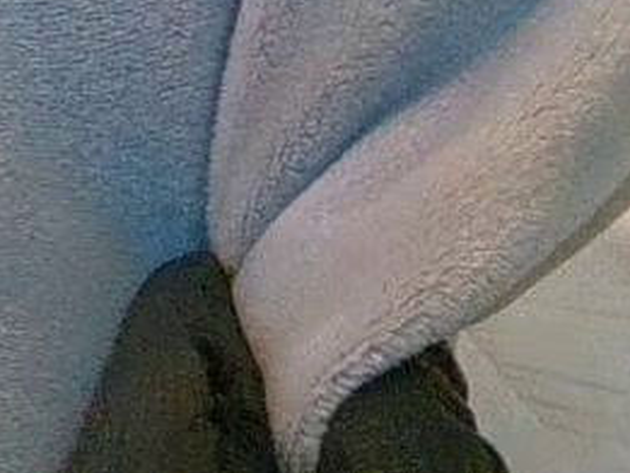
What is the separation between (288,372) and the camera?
0.245ft

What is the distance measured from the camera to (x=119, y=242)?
9.4cm

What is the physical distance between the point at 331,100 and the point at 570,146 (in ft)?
0.075

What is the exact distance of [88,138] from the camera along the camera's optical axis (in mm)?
91

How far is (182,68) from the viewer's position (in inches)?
3.68

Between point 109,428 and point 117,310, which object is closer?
point 109,428

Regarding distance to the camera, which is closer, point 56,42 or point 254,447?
point 254,447

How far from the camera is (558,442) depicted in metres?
0.293

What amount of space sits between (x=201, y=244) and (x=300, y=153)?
15 mm

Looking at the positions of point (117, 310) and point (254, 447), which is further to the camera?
point (117, 310)

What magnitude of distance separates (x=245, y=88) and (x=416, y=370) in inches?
1.33

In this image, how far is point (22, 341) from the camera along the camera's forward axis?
0.082 metres

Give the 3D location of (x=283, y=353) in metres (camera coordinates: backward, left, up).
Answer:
(-0.077, 0.003, -0.009)

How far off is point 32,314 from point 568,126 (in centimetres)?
4.7

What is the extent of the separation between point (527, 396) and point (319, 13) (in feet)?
0.776

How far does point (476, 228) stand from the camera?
7.5 centimetres

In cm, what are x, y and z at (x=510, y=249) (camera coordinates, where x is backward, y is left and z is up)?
(-7.5, -1.4, -0.1)

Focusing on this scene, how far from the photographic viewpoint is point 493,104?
8.1cm

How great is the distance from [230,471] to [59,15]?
4.7cm

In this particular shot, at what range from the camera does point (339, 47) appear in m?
0.089

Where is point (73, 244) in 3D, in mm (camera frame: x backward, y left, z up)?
(-90, 23, -1)
